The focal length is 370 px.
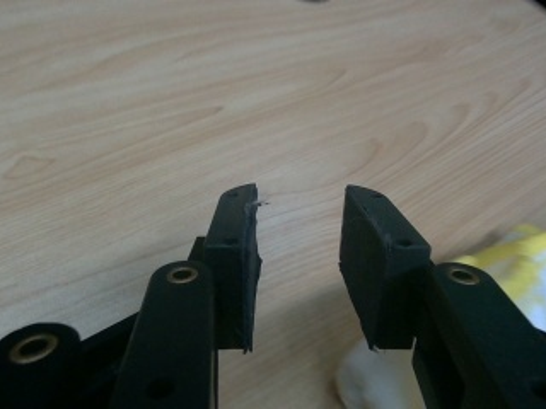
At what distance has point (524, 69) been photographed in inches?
12.24

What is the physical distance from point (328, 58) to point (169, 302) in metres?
0.24

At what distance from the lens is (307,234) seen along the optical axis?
179mm

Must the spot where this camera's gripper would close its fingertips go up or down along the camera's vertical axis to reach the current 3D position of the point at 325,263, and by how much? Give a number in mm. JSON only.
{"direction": "down", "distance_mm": 20}

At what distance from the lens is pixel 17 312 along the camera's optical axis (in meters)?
0.14

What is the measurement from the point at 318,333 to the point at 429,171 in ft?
0.40

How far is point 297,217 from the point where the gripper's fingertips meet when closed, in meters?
0.07

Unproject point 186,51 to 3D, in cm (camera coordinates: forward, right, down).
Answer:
(23.7, -5.6, -9.8)

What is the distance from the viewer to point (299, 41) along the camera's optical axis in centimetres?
26.8

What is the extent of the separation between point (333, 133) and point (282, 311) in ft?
0.37

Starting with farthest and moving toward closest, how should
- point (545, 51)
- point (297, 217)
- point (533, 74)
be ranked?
point (545, 51), point (533, 74), point (297, 217)

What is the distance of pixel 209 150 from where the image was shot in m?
0.20

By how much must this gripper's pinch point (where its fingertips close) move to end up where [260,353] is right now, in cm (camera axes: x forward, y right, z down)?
(3.1, -1.3, 5.1)

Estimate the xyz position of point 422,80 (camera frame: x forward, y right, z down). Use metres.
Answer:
(0.272, 0.109, -0.090)

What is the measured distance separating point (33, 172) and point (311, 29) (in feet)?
0.70

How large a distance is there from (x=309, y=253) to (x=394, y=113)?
0.410ft

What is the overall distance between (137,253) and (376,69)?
21.0cm

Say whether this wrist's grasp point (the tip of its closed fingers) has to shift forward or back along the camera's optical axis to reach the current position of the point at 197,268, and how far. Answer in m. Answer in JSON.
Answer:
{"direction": "back", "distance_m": 0.046}

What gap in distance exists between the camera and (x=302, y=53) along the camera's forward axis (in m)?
0.26

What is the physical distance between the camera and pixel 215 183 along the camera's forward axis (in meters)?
0.18

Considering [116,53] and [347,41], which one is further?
[347,41]

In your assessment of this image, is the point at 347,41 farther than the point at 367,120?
Yes

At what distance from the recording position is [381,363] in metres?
0.14

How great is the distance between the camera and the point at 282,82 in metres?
0.24

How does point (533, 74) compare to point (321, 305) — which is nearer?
point (321, 305)

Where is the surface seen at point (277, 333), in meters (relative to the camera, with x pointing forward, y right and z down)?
(0.151, 0.002, 0.052)

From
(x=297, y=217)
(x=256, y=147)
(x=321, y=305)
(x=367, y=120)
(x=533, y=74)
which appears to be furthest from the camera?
(x=533, y=74)
